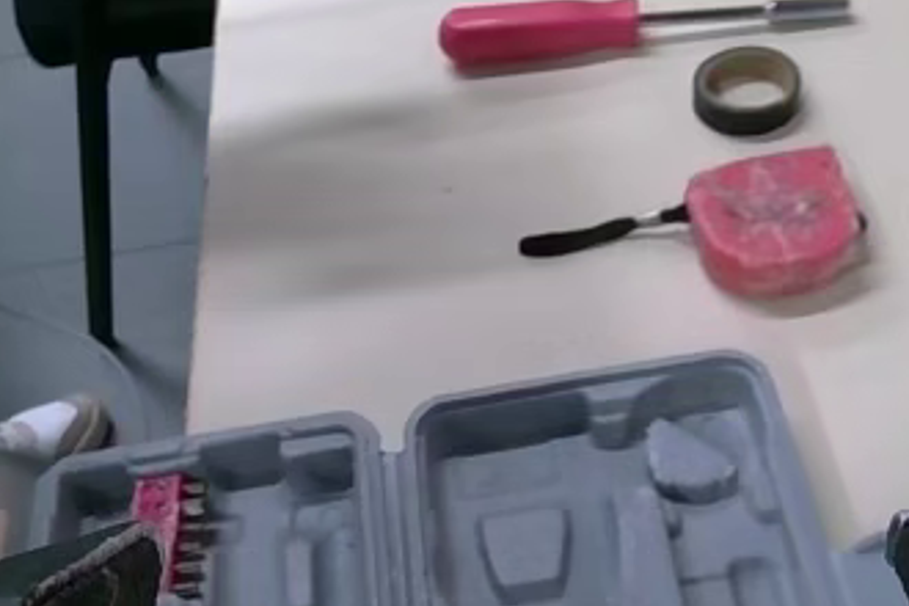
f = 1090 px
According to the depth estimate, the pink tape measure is 39 cm from the camera.
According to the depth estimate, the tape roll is 43 cm from the camera.
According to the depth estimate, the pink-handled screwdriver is 46 cm from the camera.
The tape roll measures 4 cm across.
